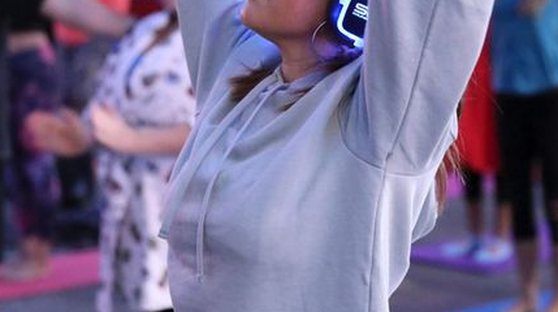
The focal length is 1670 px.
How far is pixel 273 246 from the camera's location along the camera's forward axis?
242 cm

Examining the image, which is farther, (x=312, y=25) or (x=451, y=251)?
(x=451, y=251)

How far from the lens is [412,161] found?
2380 millimetres

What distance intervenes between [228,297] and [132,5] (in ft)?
12.4

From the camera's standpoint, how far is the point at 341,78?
2.46m

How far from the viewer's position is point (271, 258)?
2.42 meters

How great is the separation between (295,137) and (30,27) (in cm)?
663

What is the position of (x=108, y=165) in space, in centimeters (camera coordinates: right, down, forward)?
(-53, 3, 523)

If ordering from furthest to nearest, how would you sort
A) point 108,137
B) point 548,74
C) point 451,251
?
point 451,251 → point 548,74 → point 108,137

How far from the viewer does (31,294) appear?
339 inches

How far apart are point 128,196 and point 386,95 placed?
2.92 m

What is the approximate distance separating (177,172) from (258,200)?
0.96ft

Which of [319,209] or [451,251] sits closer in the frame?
[319,209]

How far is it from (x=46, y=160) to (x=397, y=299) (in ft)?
6.88

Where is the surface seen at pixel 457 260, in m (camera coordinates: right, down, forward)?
(1.01, 0.59, 9.45)

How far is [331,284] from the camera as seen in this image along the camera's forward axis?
242cm

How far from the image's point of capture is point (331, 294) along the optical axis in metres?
2.42

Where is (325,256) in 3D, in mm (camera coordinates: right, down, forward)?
(68, 146, 2418)

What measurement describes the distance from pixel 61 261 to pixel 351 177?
7.24m

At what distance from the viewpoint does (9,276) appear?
8.96 m

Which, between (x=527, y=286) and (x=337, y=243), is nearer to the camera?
(x=337, y=243)

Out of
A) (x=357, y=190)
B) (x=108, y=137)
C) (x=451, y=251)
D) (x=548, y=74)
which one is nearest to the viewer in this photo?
(x=357, y=190)

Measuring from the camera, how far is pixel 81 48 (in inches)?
416
